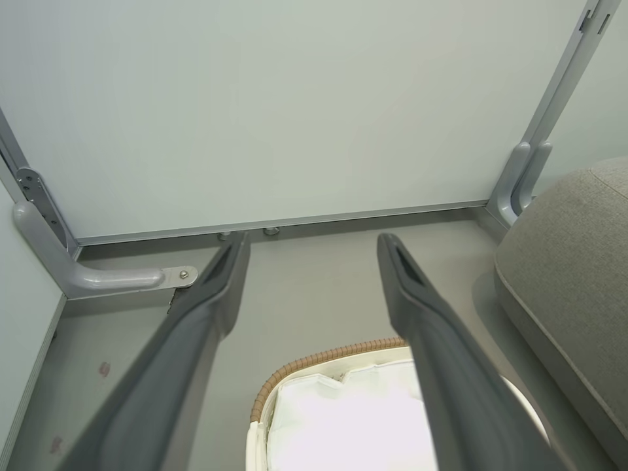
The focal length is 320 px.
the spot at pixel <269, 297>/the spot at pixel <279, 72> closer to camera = spot at pixel <279, 72>
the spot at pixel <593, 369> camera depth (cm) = 41.8
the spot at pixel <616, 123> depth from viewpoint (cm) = 73.3
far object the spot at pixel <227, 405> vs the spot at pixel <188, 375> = spot at pixel <227, 405>
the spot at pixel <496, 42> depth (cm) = 53.8
